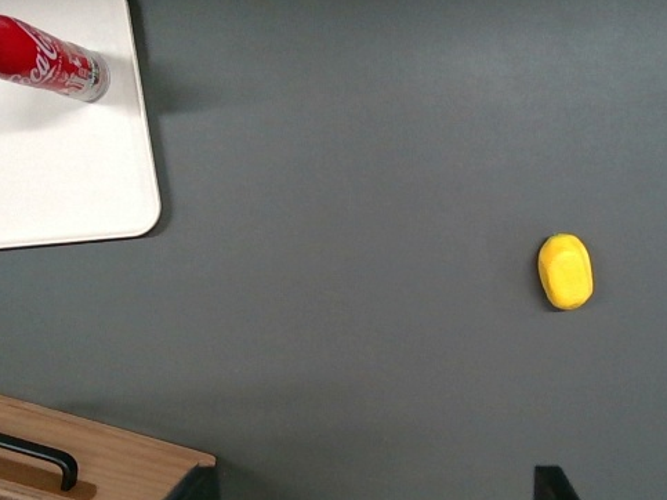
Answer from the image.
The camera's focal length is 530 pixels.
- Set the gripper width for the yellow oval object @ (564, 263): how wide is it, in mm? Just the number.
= 53
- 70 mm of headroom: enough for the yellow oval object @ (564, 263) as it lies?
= yes
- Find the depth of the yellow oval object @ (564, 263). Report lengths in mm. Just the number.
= 540
